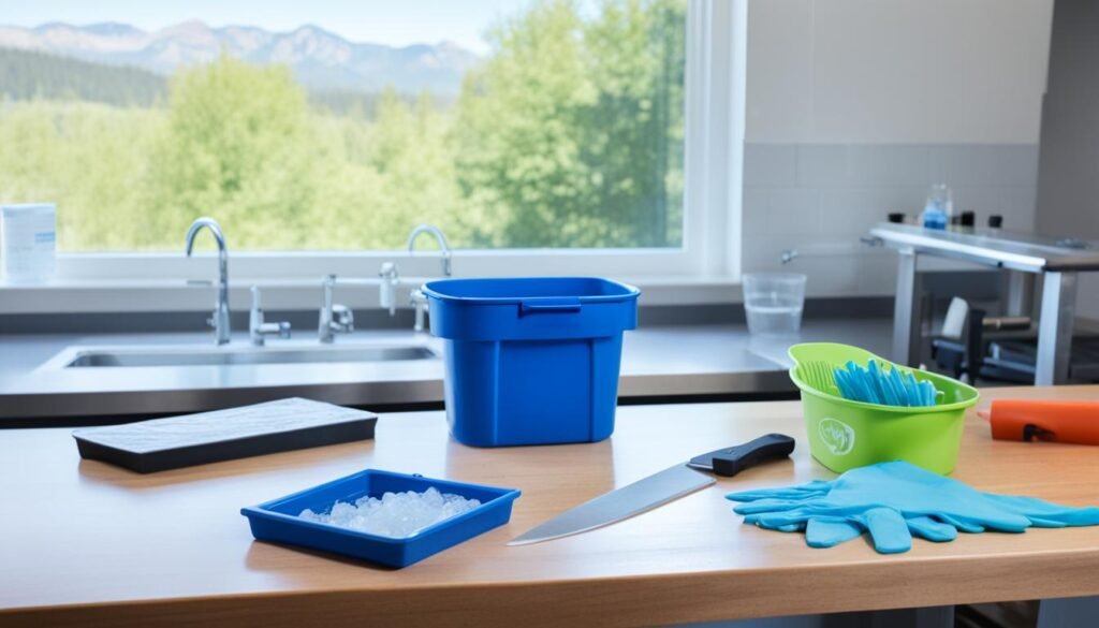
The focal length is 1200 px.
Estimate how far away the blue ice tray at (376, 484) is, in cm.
125.7
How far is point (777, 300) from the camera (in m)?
3.123
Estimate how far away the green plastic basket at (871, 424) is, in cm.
148.4
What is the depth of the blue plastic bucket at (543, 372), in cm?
163.8
